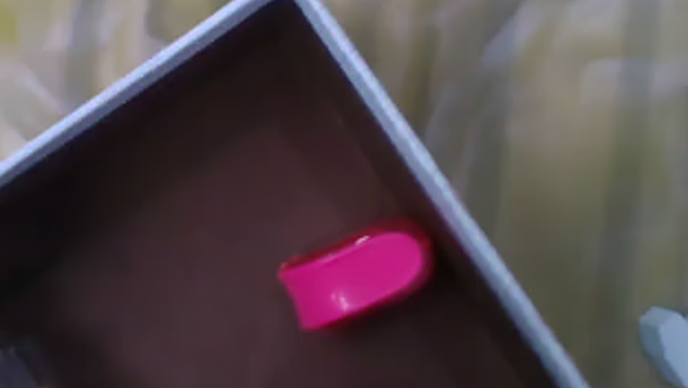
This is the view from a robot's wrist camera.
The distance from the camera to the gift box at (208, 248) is 27.5 cm.
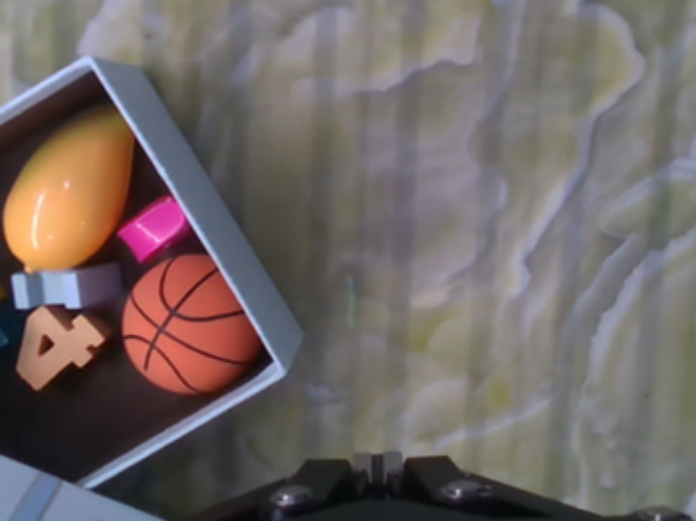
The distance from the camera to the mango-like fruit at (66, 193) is 38.9 cm.
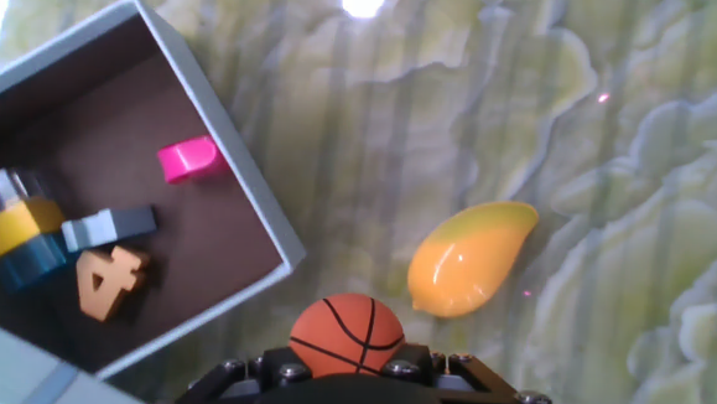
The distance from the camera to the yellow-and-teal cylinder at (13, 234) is 29.2 cm.
